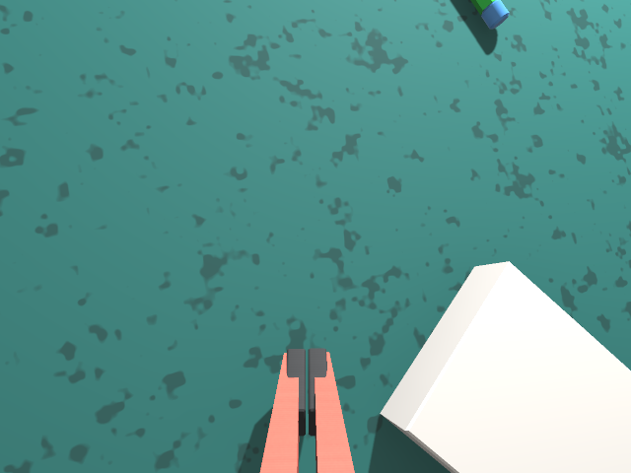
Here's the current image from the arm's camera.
For the fingertips to be even with the spot at 511,188, the arm must advance 7 cm.
To grasp the box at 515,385, the jaws have to slide right.
Pointing the TCP at the box means moving it in the image down.
The off-center distance of the spot at 172,261 from the gripper centerline is 5 cm to the left.
The left/right displacement of the spot at 239,60 relative to the tool tip is 3 cm to the left.
The up/down offset of the spot at 239,60 from the tool axis, in the tool frame, is 9 cm up.
The side of the gripper that the spot at 511,188 is on is the right.
